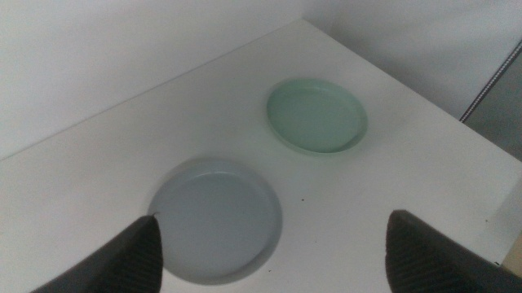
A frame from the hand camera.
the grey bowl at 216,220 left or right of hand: left
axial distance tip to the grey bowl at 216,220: 35.1 cm
